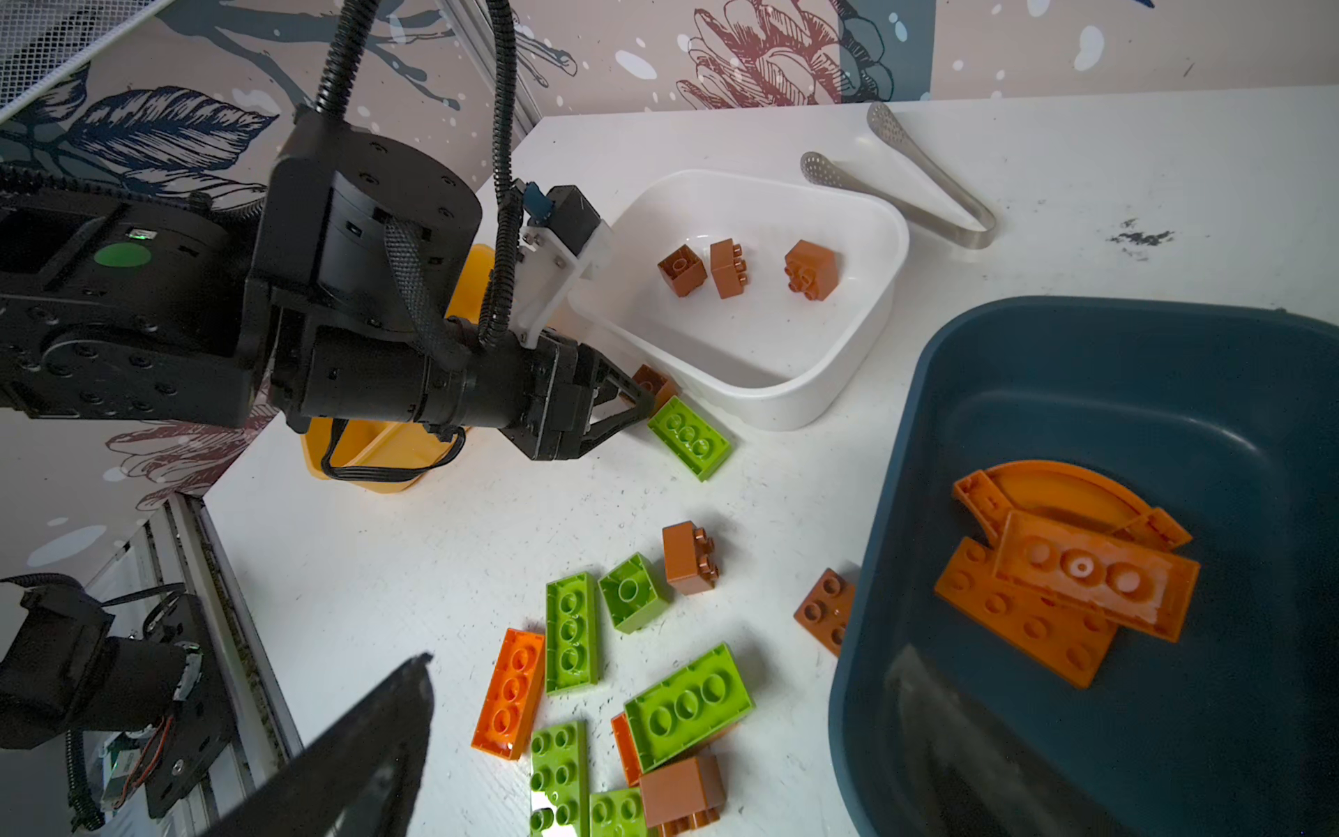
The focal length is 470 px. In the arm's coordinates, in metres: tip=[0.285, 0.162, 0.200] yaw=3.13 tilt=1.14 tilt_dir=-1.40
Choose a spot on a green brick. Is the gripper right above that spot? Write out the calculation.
Green brick: pixel (699, 699)
Where the gripper would land: (804, 737)
Error right in the picture: about -0.047 m
Error up in the picture: about 0.015 m
Picture right, in the arm's axes = (cos(yaw), sin(yaw)) = (cos(3.13), sin(3.13)) = (-1.000, 0.012)
Picture up, in the arm's axes = (-sin(yaw), cos(yaw)) = (-0.012, -1.000)
Move = error right * picture right + error up * picture up = -0.047 * (-1.000, 0.012) + 0.015 * (-0.012, -1.000) = (0.047, -0.016) m
Goal = tip + move = (0.285, 0.162) + (0.047, -0.016) = (0.332, 0.146) m
Length of the move = sqrt(0.047^2 + (-0.016)^2) = 0.050 m
Lined up (within 0.02 m)? 0.050 >= 0.02, so no
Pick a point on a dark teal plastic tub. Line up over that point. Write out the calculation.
Dark teal plastic tub: pixel (1188, 399)
Where the gripper would land: (804, 737)
Error right in the picture: about 0.212 m
Error up in the picture: about 0.123 m
Picture right, in the arm's axes = (cos(yaw), sin(yaw)) = (cos(3.13), sin(3.13)) = (-1.000, 0.012)
Picture up, in the arm's axes = (-sin(yaw), cos(yaw)) = (-0.012, -1.000)
Move = error right * picture right + error up * picture up = 0.212 * (-1.000, 0.012) + 0.123 * (-0.012, -1.000) = (-0.213, -0.120) m
Goal = tip + move = (0.285, 0.162) + (-0.213, -0.120) = (0.072, 0.042) m
Length of the move = sqrt((-0.213)^2 + (-0.120)^2) = 0.244 m
Lined up to begin with (within 0.02 m)? 0.244 >= 0.02, so no
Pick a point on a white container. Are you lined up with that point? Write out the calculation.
White container: pixel (764, 353)
Where the gripper would land: (804, 737)
Error right in the picture: about 0.013 m (measured in the arm's xy plane; from this camera angle, the point appears left of the landing spot)
Error up in the picture: about 0.231 m
Picture right, in the arm's axes = (cos(yaw), sin(yaw)) = (cos(3.13), sin(3.13)) = (-1.000, 0.012)
Picture up, in the arm's axes = (-sin(yaw), cos(yaw)) = (-0.012, -1.000)
Move = error right * picture right + error up * picture up = 0.013 * (-1.000, 0.012) + 0.231 * (-0.012, -1.000) = (-0.016, -0.231) m
Goal = tip + move = (0.285, 0.162) + (-0.016, -0.231) = (0.269, -0.069) m
Length of the move = sqrt((-0.016)^2 + (-0.231)^2) = 0.232 m
Lined up (within 0.02 m)? 0.232 >= 0.02, so no
